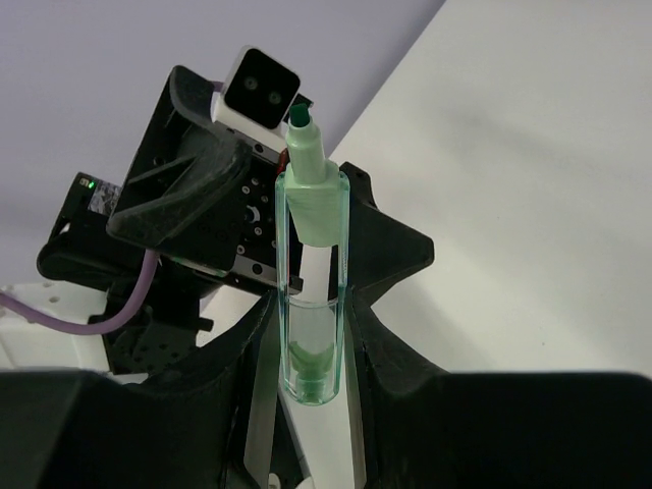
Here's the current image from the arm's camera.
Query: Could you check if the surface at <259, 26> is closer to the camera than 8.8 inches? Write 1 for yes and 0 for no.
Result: 0
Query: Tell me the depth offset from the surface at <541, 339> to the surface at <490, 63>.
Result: 6.2 inches
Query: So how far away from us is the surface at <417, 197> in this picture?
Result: 17.0 inches
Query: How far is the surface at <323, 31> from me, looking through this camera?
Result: 21.6 inches
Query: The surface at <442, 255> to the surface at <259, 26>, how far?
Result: 15.1 inches
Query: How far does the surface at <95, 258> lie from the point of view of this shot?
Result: 9.9 inches
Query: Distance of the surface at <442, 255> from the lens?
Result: 14.7 inches
